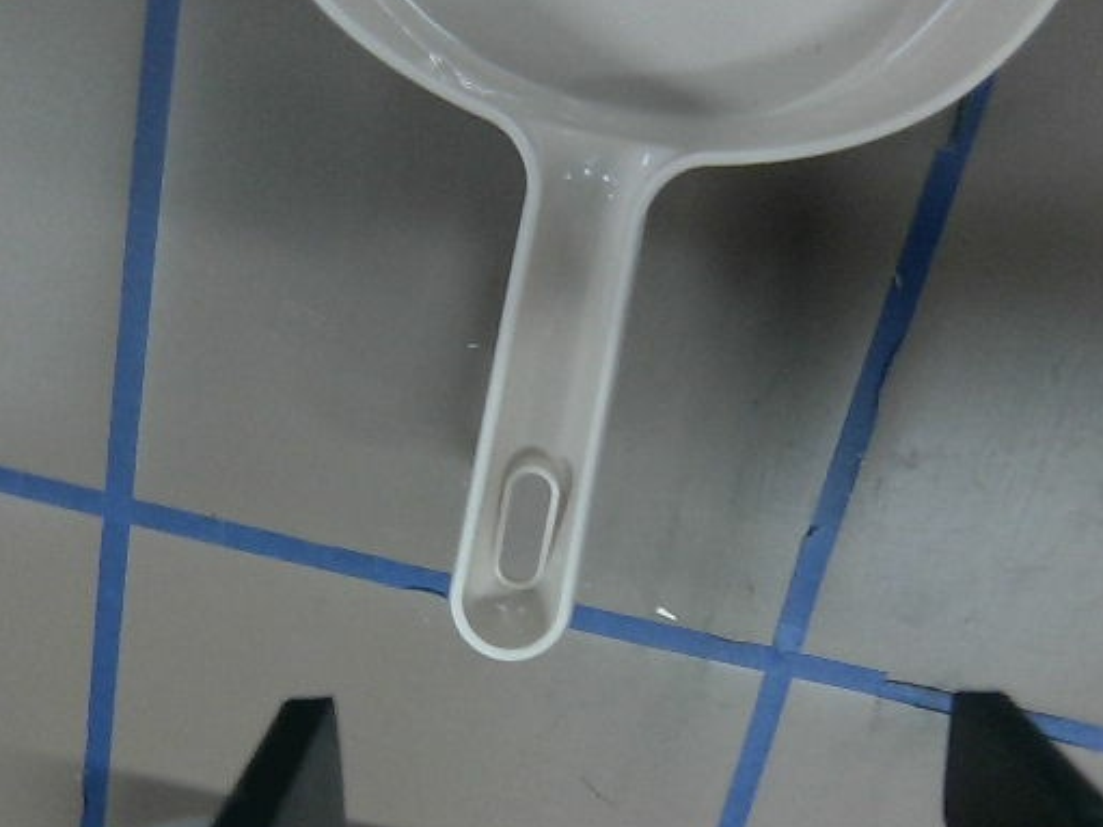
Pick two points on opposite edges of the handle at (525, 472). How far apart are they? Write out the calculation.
Actual span: about 15.3 cm
Endpoints: (488, 654), (596, 136)
Apparent span = sqrt((596 - 488)^2 + (654 - 136)^2) = 529 px
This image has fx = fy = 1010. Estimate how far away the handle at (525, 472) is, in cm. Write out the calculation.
Distance from the camera = focal length * actual span / apparent span = 1010 * 15.3 / 529 = 29.2 cm
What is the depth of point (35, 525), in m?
0.36
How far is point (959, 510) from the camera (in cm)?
34.1
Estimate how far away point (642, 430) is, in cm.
33.7
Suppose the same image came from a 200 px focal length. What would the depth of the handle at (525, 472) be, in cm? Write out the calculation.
Distance from the camera = focal length * actual span / apparent span = 200 * 15.3 / 529 = 5.8 cm
